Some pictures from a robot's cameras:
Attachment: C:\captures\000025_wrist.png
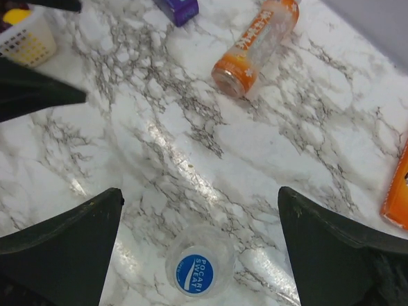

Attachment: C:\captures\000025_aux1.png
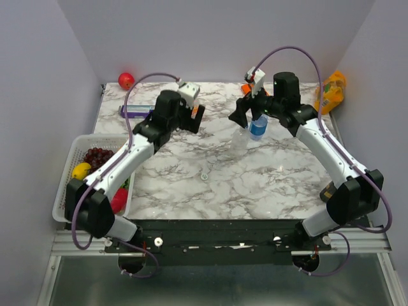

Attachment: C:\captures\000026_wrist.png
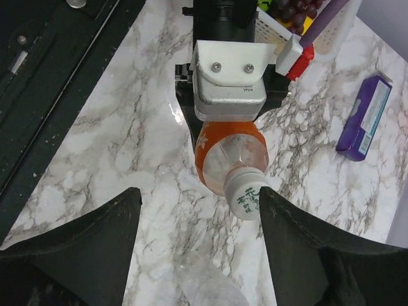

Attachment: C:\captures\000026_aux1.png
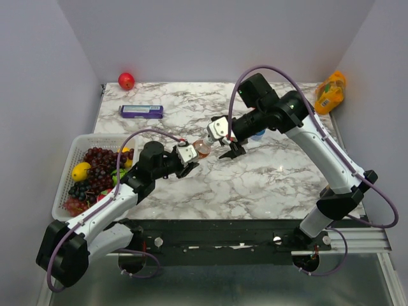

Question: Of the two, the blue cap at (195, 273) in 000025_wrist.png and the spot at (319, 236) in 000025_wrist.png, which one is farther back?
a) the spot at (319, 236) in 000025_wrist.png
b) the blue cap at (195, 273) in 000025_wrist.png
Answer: b

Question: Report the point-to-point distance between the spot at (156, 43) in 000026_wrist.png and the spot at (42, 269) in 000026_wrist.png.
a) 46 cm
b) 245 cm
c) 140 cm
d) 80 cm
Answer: a

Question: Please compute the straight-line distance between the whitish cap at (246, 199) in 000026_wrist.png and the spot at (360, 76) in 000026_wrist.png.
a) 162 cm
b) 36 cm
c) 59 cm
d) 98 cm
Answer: c

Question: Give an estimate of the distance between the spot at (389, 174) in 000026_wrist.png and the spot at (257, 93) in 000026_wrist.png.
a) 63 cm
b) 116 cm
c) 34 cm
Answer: a

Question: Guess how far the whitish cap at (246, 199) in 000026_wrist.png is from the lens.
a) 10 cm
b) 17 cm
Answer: b

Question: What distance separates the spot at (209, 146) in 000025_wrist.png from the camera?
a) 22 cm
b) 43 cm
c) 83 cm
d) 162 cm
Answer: b

